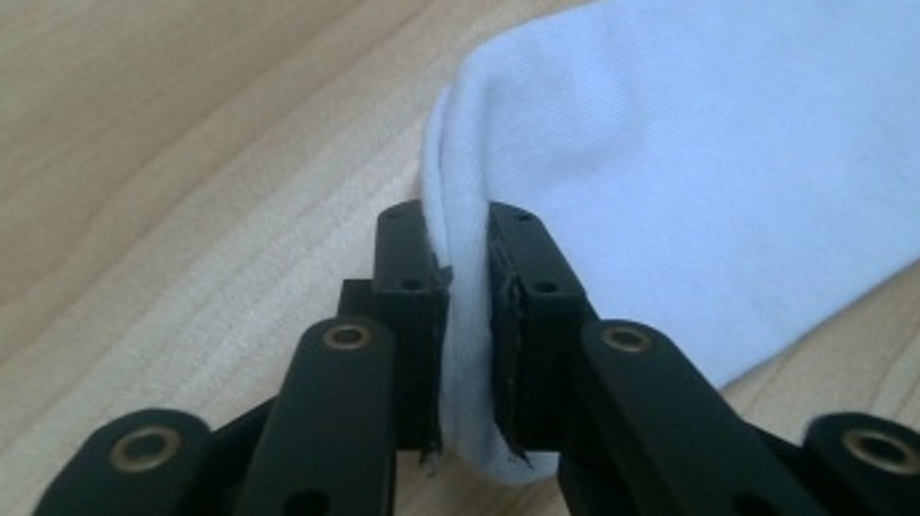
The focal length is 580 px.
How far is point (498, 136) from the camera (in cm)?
11.3
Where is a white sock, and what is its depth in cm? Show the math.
Pixel: (721, 121)
Endpoints: (611, 0), (789, 345)
Span in the image = sqrt((789 - 611)^2 + (345 - 0)^2) = 388 px
Physical span ≈ 8.4 cm
Distance from the camera = focal length * physical span / span in the image = 580 * 8.4 / 388 = 12.6 cm
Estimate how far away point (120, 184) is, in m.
0.117
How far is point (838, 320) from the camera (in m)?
0.123
